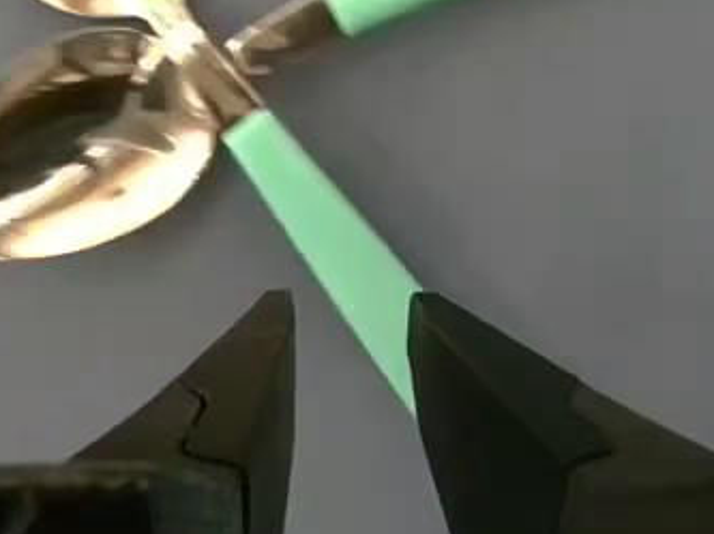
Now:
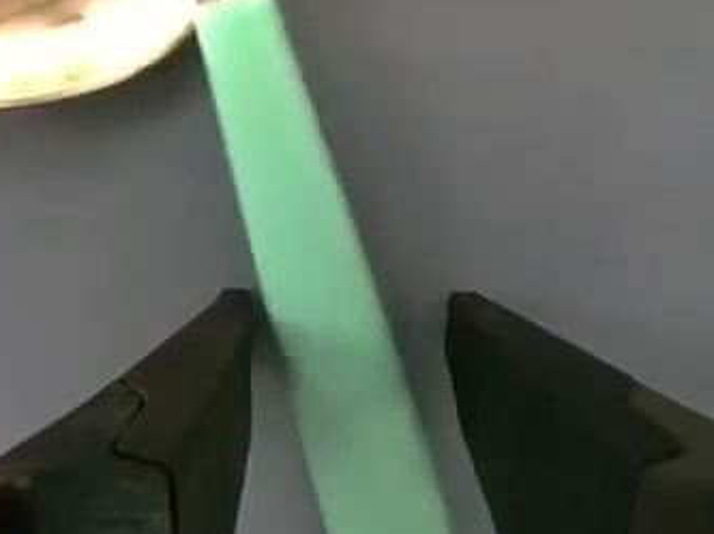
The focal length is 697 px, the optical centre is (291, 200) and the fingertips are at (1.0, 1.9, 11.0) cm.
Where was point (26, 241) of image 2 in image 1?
[137, 331]
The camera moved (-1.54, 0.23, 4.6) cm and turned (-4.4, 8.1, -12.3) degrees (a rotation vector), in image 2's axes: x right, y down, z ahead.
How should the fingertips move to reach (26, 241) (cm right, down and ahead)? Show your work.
Same point in image 1: (137, 331)
Lens distortion: too large to triangulate
Estimated depth ≈ 10.2 cm
Right of the camera = (x - centre x) · depth / focal length = (26 - 291) · 10.2 / 697 = -3.9 cm
Down from the camera = (y - centre y) · depth / focal length = (241 - 200) · 10.2 / 697 = 0.6 cm
Offset = (right, down, depth) - fingertips = (-3.9, 0.6, 10.2) - (1.0, 1.9, 11.0) = (-4.9, -1.3, -0.8) cm
Between the fingers? maybe
